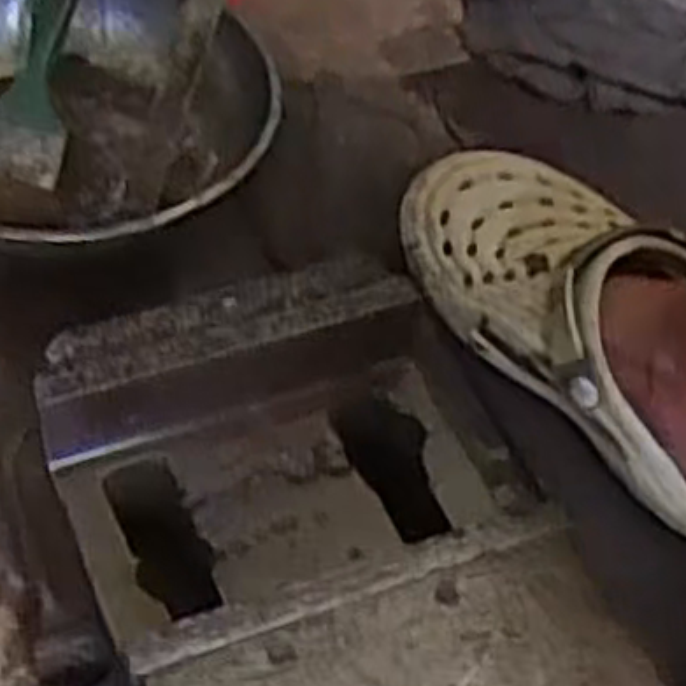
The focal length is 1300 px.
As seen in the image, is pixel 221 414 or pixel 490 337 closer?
pixel 221 414

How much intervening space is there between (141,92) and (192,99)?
0.07m

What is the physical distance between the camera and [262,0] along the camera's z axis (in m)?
0.95

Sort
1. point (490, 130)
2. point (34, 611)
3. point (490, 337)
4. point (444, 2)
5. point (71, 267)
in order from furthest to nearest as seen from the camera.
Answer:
point (444, 2) > point (490, 130) > point (71, 267) > point (490, 337) > point (34, 611)

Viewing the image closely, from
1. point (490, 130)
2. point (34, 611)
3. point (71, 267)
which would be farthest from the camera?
point (490, 130)

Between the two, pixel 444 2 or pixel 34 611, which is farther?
pixel 444 2

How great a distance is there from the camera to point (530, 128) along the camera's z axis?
89.1 cm

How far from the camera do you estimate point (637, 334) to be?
0.62m

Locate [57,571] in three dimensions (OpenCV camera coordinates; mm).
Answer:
(-134, 106, 596)

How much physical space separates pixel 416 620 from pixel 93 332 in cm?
19.9

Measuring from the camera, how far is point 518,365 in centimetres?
69.0

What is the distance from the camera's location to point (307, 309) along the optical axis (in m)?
0.59

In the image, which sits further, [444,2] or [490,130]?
[444,2]

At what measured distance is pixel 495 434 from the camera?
0.69 meters

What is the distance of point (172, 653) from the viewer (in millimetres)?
466

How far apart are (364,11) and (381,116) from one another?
14.8 centimetres

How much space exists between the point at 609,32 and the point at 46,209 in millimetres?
423

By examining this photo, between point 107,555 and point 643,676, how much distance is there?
0.726 feet

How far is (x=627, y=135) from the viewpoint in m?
0.90

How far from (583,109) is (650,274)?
265 mm

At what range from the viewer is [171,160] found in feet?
2.73

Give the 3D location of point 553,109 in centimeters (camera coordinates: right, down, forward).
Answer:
(14.0, -15.5, 89.5)

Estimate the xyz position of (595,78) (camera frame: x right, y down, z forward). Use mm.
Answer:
(169, -177, 905)
